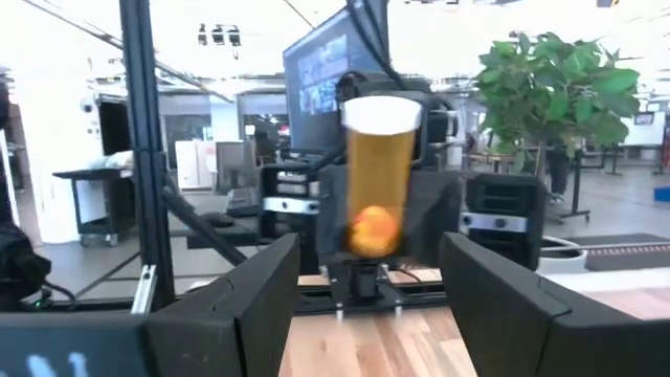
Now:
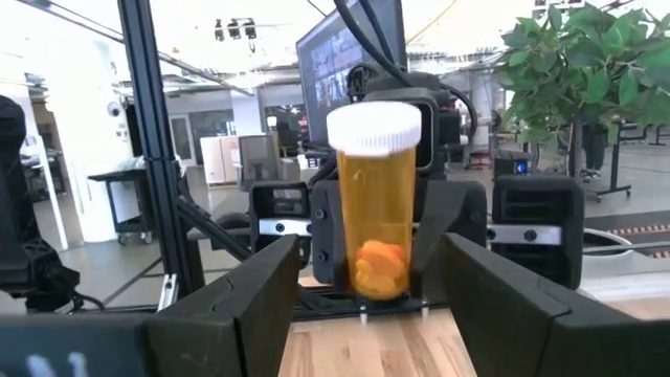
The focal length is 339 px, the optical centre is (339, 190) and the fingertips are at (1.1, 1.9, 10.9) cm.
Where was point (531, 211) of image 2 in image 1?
[502, 203]
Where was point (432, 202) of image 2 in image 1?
[419, 189]
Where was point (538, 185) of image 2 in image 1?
[507, 180]
